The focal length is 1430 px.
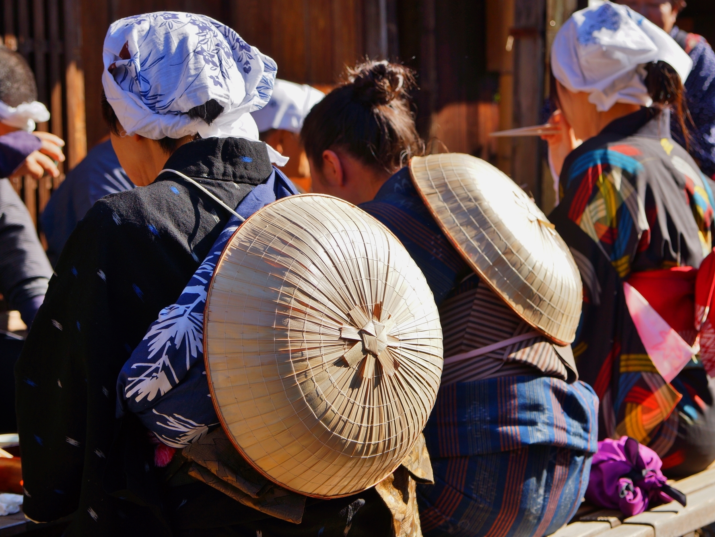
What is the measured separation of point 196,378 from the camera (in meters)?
2.38

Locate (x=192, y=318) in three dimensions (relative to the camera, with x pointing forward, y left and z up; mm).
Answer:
(2386, 274, -83)

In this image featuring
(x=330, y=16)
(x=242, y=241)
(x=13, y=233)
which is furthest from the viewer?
(x=330, y=16)

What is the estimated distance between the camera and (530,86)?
7.57m

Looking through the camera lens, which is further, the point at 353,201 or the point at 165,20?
the point at 353,201

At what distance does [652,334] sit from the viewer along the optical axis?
14.7ft

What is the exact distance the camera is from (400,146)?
14.4 ft

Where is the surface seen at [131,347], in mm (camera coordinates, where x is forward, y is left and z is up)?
(2552, 403, -141)

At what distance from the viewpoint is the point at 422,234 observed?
329 centimetres

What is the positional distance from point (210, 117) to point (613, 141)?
2307 mm

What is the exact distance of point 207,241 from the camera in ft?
8.68

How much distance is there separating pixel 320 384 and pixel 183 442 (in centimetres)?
29

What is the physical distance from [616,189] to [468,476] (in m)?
1.62

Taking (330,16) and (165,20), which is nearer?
(165,20)

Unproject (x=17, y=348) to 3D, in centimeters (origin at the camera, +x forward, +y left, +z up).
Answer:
(515, 122, -29)

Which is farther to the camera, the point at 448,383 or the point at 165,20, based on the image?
the point at 448,383

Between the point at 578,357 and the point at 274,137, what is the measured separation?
7.39 feet

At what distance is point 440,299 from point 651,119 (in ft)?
6.79

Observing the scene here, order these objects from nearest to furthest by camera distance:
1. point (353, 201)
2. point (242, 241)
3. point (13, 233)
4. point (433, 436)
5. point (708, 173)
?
point (242, 241) → point (433, 436) → point (353, 201) → point (13, 233) → point (708, 173)

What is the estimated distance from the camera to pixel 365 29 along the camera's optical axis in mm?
8586

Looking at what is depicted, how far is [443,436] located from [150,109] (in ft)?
3.45

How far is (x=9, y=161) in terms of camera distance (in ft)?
16.9

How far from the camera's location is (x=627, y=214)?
452cm
